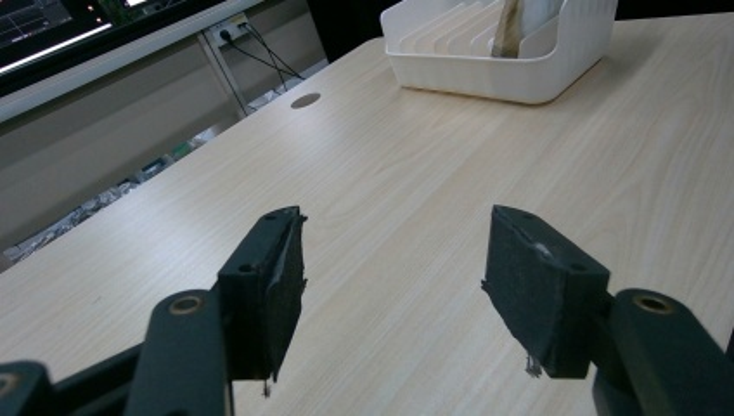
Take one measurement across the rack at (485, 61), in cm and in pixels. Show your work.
True size ≈ 24.2 cm
Edge pixels: (386, 52), (605, 52)
Size in pixels = 605 − 386 = 219 px
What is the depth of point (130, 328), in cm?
29.3
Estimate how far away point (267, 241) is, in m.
0.084
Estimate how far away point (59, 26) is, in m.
1.362
